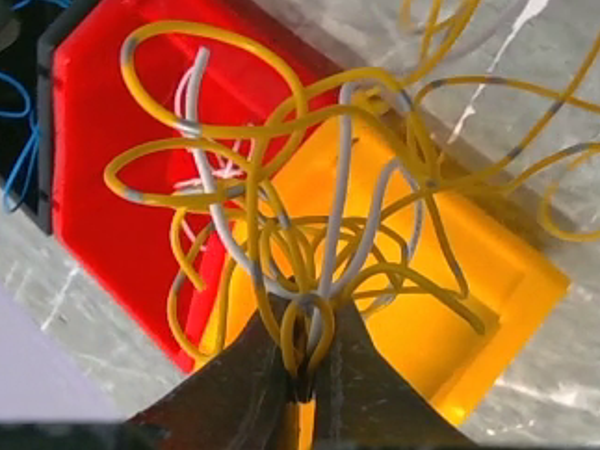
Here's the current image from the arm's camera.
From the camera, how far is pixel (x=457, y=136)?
31.0cm
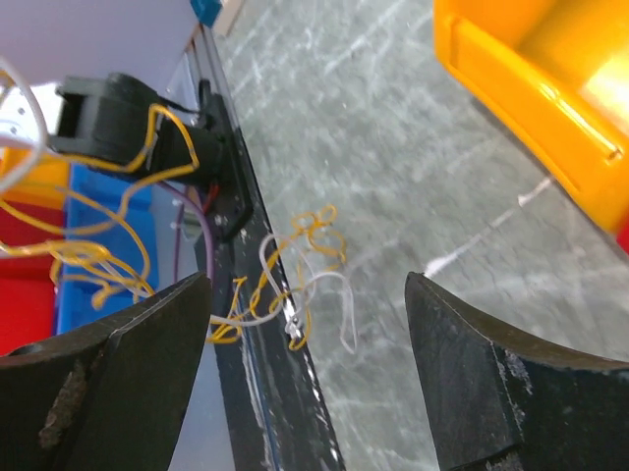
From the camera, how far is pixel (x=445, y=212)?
20.9cm
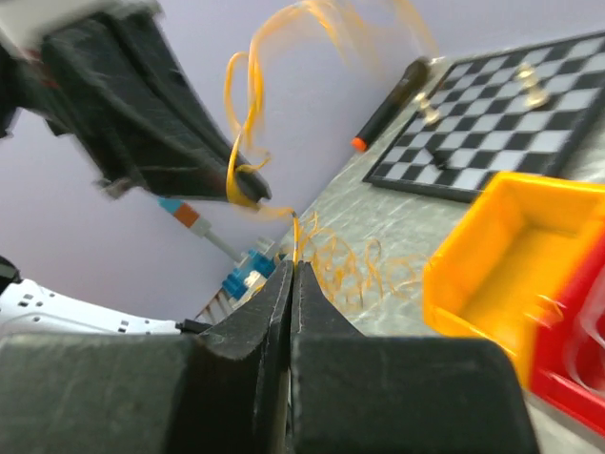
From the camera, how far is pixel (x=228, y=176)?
21.0cm
